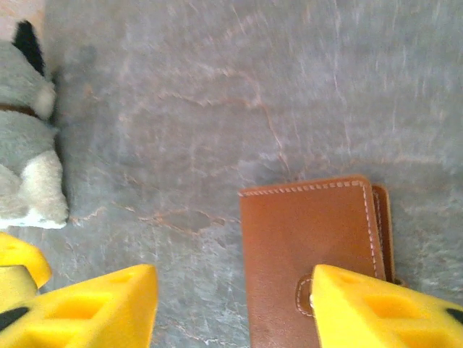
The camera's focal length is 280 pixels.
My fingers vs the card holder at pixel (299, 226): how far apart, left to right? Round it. Looks like 3 centimetres to the right.
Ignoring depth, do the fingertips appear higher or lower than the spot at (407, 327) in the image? In the image, the fingertips appear higher than the spot at (407, 327).
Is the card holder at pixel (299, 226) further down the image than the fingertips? No.
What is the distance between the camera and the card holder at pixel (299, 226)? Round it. About 13 centimetres.
